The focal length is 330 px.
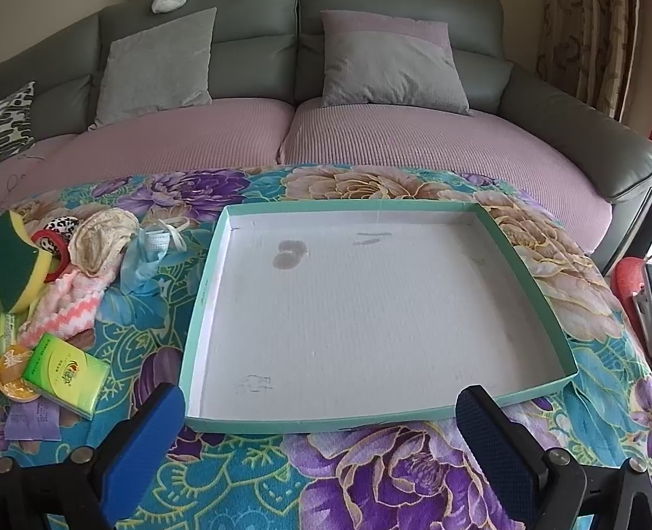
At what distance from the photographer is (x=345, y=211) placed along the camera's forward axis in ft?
1.128

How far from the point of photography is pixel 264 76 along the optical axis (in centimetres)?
88.4

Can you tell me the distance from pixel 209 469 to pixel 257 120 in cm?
70.6

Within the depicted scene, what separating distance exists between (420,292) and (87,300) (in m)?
0.300

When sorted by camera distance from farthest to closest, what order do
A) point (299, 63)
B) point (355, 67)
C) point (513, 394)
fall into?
point (299, 63), point (355, 67), point (513, 394)

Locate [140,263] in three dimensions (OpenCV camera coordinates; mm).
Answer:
(-172, -4, 268)

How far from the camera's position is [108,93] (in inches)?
28.46

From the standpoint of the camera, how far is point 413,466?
0.171 meters

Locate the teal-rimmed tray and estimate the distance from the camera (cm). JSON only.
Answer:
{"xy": [199, 308], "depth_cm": 23.4}

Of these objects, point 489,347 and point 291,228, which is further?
point 291,228

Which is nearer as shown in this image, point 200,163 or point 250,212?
point 250,212

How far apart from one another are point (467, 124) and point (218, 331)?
2.419ft

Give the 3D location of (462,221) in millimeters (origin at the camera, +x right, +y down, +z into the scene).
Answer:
(158, -52, 356)

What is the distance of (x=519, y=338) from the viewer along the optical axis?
0.788ft

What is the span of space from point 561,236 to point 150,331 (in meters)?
0.484

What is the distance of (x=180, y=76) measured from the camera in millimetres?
751

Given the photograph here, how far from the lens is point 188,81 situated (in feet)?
2.494

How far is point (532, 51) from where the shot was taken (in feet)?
3.588
